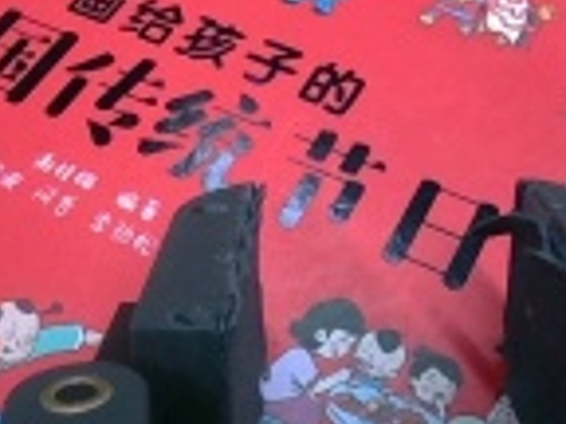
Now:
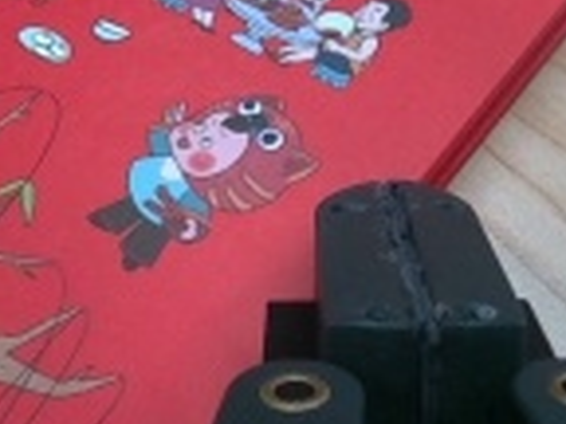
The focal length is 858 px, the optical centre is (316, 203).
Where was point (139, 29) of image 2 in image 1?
out of view
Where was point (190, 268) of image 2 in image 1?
out of view
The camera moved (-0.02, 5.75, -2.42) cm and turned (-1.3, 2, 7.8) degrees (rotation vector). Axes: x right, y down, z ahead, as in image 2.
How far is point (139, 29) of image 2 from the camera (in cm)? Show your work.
In image 1: out of view, so can't triangulate
Estimated depth ~ 12.0 cm
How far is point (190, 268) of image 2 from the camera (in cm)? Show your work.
In image 1: out of view, so can't triangulate
Estimated depth ~ 9.7 cm
